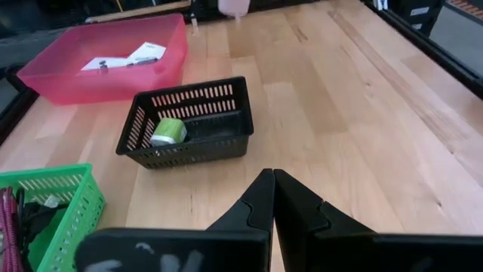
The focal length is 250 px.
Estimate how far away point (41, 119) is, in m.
0.420
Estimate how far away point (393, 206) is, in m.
0.243
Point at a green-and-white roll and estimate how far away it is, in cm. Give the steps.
Pixel: (167, 131)
Edge pixels: (153, 133), (185, 128)
Size in the image = √((185 - 153)² + (133 - 128)²) = 32 px
Physical size ≈ 4.1 cm
Distance from the camera = focal length · physical size / size in the image = 250 · 4.1 / 32 = 32.0 cm
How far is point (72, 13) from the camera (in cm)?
259.4
